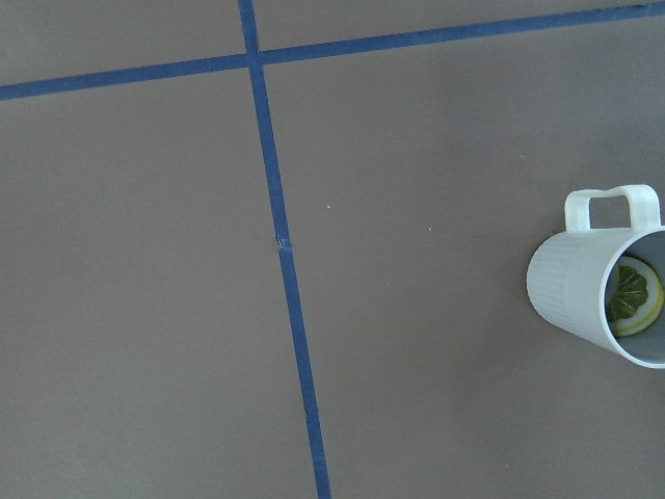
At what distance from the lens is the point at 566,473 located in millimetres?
380

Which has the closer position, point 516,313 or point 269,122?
point 269,122

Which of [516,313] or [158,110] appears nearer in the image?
[158,110]

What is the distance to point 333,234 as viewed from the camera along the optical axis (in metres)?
0.35

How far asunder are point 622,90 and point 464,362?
23.7 centimetres

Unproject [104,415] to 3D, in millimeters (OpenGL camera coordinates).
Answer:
(-165, -118, -348)

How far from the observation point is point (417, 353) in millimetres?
364

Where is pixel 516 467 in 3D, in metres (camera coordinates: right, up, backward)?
(0.143, -0.168, -0.376)

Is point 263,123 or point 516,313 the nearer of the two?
point 263,123

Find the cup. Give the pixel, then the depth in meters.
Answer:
[597,287], 0.276 meters

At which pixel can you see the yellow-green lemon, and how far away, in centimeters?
[634, 300], 32.9 centimeters

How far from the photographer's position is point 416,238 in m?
0.36

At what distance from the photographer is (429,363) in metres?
0.36

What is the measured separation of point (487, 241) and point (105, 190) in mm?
279

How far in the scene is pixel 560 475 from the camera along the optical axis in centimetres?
38.0

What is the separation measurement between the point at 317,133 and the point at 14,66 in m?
0.21

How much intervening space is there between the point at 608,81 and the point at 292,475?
0.38m

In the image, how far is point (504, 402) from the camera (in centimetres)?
37.2

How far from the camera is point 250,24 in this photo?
1.113 ft
